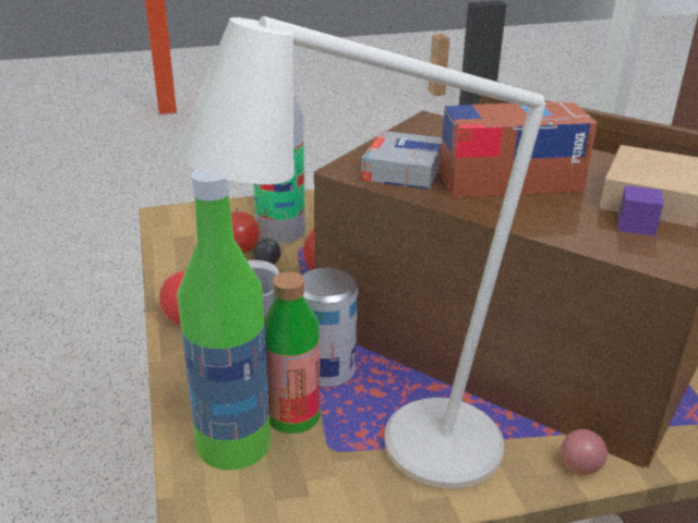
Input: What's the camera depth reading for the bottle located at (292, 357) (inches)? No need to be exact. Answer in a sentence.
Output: Its depth is about 29 inches.
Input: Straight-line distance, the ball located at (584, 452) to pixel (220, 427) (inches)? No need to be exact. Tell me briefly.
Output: Somewhere around 14 inches.
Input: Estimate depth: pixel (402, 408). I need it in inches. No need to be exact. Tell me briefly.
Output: Estimated at 31 inches.
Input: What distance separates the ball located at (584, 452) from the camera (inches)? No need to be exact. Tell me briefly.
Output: 29 inches or so.
